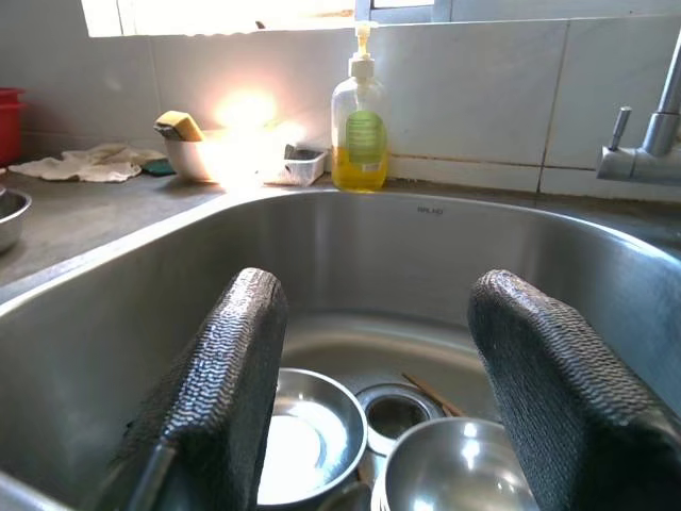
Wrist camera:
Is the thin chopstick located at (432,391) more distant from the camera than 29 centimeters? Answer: Yes.
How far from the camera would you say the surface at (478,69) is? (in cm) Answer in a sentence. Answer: The surface at (478,69) appears at a camera distance of 50.3 centimeters.
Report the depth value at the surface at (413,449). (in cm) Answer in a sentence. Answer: From the viewpoint of this photo, the surface at (413,449) is 34.6 centimeters away.
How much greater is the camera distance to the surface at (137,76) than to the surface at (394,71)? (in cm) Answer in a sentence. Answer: Along the depth axis, the surface at (137,76) lies beyond the surface at (394,71) by 16.0 centimeters.
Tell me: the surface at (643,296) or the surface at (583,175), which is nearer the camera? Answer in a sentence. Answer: Comparing the surface at (643,296) with the surface at (583,175), the nearer to the camera is the surface at (643,296).
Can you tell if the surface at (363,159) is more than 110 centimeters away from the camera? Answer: No.
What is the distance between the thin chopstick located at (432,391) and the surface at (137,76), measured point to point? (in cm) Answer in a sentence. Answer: The distance separating the thin chopstick located at (432,391) and the surface at (137,76) is roughly 65.4 centimeters.
